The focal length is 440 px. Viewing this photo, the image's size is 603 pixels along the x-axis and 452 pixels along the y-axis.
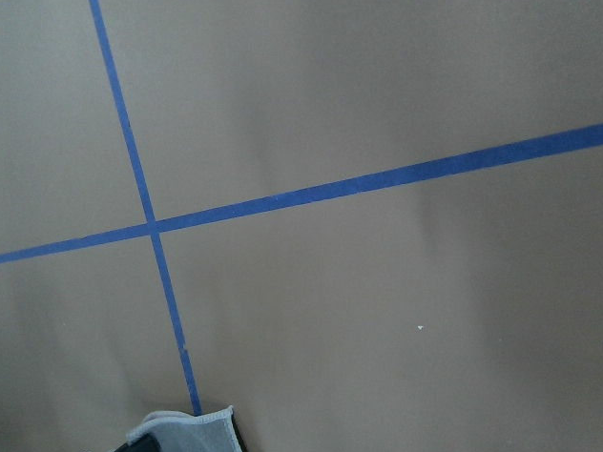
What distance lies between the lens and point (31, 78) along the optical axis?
40.4cm

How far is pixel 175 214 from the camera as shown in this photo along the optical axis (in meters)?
0.35

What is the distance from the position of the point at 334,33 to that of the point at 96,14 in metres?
0.21

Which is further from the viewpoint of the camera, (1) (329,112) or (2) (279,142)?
(2) (279,142)

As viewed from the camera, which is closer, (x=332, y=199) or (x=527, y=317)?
(x=527, y=317)

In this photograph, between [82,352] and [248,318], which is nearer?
[248,318]

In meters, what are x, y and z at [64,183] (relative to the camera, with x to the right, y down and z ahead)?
(-0.220, -0.039, 0.408)

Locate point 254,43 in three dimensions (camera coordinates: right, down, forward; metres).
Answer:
(-0.031, -0.121, 0.290)

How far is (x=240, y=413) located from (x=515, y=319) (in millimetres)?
225

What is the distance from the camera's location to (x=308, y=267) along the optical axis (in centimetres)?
30.2

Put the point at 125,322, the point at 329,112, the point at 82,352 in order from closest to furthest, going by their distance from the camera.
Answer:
1. the point at 329,112
2. the point at 125,322
3. the point at 82,352

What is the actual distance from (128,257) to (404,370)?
247 mm

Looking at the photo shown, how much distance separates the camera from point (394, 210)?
0.27 meters

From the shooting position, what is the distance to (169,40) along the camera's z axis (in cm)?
32.2

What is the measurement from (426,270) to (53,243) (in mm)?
360

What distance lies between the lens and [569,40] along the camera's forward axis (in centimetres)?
21.1

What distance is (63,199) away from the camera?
1.355 ft

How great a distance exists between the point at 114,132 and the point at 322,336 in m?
0.24

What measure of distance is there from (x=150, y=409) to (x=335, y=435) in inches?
7.42

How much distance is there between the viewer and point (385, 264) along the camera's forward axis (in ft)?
0.91

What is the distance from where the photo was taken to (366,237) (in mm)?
279

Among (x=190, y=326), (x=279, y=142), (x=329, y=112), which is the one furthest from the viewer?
(x=190, y=326)

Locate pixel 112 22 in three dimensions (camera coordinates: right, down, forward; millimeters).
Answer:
(-149, -160, 345)
